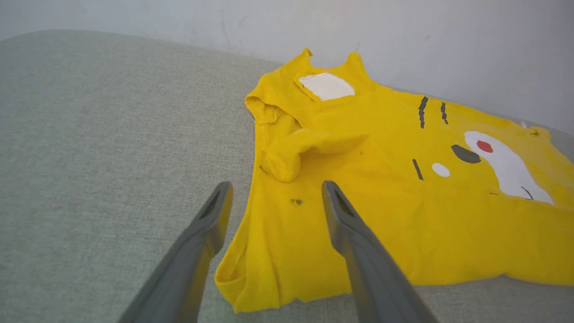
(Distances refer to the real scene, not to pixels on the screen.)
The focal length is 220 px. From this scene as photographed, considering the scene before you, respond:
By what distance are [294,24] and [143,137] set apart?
36.6 cm

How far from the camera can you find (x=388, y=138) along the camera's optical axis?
233 millimetres

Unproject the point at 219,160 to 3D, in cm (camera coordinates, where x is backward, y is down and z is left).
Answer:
(-18.0, 0.4, 5.3)

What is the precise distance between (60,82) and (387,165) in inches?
13.01

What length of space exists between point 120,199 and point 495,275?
27.5cm

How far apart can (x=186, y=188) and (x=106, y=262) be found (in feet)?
0.200

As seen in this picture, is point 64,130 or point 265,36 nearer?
point 64,130

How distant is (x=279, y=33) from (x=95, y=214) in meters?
0.426

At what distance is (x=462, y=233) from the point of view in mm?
166

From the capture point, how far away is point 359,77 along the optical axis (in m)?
0.315

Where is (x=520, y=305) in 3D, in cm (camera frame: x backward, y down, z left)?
(-15.1, 11.1, -17.5)

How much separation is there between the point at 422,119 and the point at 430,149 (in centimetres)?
5.7

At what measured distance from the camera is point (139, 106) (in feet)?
0.679

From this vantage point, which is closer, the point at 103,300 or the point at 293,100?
the point at 103,300

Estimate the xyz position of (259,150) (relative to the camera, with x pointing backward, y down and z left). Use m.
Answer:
(-0.189, -0.005, 0.021)

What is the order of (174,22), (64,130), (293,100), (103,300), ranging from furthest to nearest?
(174,22) > (293,100) > (64,130) > (103,300)

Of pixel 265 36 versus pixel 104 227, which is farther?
pixel 265 36

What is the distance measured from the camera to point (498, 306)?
0.485 feet

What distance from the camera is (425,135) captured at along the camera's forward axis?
0.830ft

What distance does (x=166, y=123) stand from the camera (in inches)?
7.81

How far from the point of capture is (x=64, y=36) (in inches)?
11.38

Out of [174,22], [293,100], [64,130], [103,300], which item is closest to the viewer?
[103,300]

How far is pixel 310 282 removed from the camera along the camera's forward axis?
0.123 metres
